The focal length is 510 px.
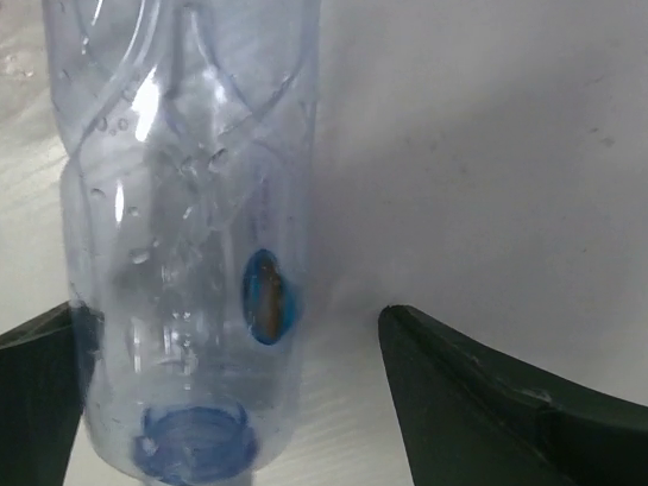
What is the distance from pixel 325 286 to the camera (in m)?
0.15

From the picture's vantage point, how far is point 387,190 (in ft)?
0.47

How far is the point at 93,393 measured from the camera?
0.366ft

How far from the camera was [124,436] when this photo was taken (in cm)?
11.3

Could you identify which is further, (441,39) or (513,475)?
(441,39)

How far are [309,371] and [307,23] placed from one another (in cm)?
10.0

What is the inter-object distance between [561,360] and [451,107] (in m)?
0.08

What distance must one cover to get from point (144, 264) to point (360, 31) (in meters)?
0.08

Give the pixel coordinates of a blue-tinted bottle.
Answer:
(189, 243)

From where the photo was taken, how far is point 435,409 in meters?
0.11

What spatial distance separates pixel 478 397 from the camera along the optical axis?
3.67 inches

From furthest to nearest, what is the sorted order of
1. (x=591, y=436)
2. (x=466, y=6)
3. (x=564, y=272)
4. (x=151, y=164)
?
(x=564, y=272), (x=466, y=6), (x=151, y=164), (x=591, y=436)

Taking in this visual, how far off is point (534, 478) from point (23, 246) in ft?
0.49

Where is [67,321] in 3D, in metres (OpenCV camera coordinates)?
(-0.061, 0.019, 0.115)

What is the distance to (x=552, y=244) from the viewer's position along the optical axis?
0.485ft

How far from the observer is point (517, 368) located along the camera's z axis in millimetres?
100

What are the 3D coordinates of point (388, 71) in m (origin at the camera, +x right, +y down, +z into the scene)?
(0.016, -0.043, 0.135)

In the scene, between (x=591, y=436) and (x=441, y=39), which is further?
(x=441, y=39)
